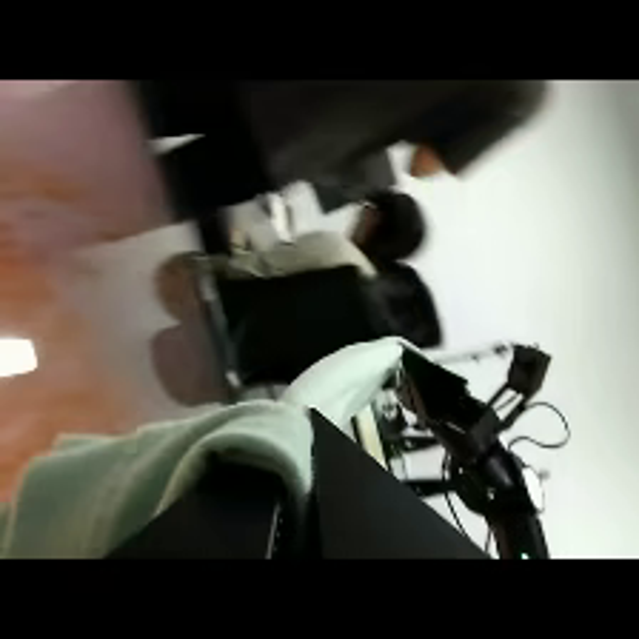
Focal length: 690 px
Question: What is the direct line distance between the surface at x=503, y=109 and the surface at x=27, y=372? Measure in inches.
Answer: approx 48.2 in

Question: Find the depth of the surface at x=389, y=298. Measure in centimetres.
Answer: The depth is 186.6 cm.

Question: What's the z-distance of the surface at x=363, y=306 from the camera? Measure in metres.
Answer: 1.712 m from the camera.

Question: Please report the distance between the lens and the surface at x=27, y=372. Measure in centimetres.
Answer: It's roughly 63.5 cm from the lens.

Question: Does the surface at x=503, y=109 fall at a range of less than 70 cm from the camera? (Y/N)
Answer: N

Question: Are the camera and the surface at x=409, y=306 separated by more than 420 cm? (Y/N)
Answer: N

